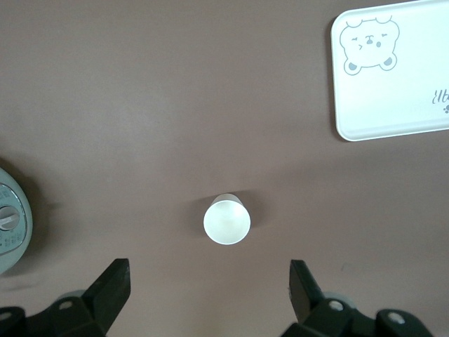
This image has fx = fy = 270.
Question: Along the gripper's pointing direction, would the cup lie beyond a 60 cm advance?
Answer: no

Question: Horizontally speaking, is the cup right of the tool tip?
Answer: yes

